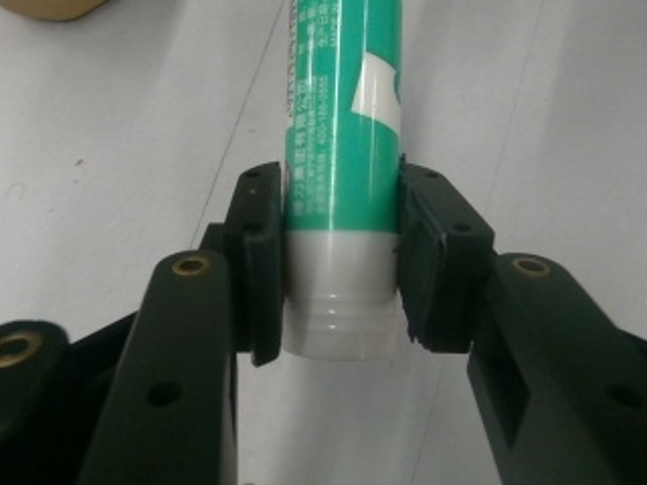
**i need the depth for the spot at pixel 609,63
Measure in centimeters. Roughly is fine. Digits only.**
16

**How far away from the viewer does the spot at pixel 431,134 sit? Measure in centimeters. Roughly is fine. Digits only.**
15

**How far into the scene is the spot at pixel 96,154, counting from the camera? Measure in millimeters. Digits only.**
158

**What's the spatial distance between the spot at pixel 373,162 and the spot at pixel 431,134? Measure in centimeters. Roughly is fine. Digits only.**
8

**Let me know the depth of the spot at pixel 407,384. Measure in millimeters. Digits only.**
140

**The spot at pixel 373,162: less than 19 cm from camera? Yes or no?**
Yes.

